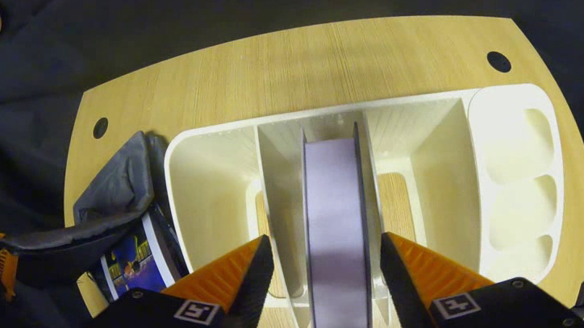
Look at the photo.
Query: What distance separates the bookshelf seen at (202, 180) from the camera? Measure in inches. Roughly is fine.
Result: ~11 in
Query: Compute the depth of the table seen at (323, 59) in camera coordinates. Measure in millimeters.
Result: ~403 mm
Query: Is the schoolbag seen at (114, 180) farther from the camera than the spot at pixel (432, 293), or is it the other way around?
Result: the schoolbag seen at (114, 180)
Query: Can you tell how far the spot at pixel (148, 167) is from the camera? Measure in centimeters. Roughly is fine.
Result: ~40 cm
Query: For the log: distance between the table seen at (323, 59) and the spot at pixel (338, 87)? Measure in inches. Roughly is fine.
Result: ~3 in
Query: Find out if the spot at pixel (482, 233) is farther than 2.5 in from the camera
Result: yes
